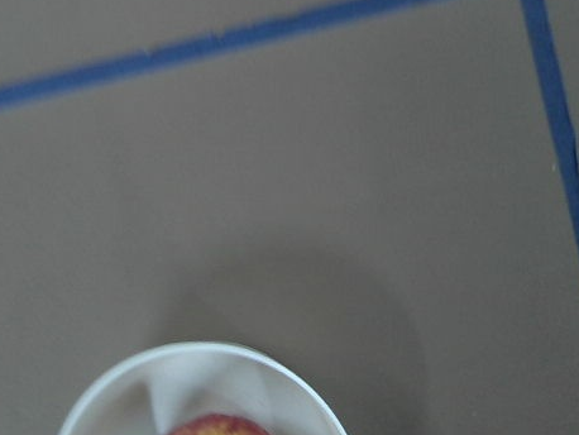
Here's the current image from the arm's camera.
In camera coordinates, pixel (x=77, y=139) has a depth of 26.1cm.
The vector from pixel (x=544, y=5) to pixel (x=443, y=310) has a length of 13.8cm.
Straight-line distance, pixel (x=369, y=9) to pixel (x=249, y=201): 10.0cm.
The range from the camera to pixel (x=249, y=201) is 26.2cm.
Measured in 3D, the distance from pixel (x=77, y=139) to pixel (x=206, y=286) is 8.9cm.
